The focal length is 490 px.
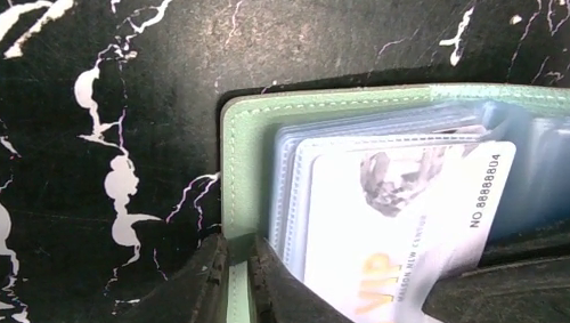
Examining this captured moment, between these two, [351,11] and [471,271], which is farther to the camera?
[471,271]

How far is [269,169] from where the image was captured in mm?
138

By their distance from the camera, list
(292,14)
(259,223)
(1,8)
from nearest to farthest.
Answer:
(1,8)
(292,14)
(259,223)

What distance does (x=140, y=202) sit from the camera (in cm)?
13.0

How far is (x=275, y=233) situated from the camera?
0.14 meters

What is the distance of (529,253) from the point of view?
151 mm

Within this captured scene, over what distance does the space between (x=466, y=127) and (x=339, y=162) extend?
39mm

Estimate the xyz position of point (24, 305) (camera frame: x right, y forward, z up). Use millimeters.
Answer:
(-74, 131, -41)

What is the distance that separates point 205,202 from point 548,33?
11.5cm

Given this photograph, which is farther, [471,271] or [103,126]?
[471,271]

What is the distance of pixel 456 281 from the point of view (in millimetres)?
154

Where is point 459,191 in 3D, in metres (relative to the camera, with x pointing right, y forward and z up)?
(0.049, 0.142, -0.008)

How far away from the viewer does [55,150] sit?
0.11 metres

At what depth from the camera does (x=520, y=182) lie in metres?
0.15

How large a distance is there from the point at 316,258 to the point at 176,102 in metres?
0.06

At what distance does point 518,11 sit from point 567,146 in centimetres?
4.1

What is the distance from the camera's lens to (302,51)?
128mm
